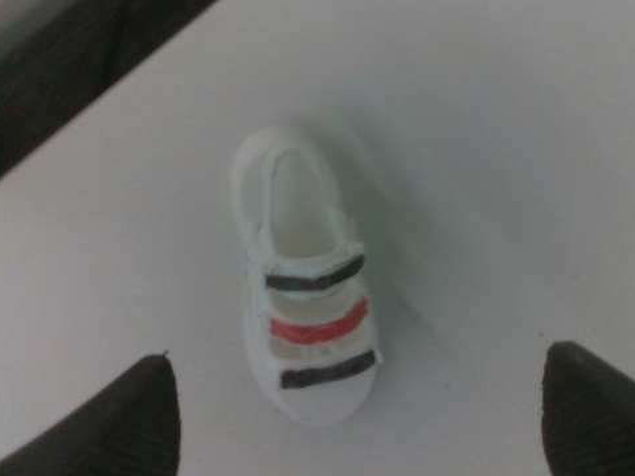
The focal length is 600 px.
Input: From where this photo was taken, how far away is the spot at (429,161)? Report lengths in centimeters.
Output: 29.2
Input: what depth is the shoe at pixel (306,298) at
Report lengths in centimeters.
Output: 25.6
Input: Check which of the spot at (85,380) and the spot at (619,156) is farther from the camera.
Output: spot at (619,156)
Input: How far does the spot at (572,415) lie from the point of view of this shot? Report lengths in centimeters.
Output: 10.1
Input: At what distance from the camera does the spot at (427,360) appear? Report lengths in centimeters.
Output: 28.9
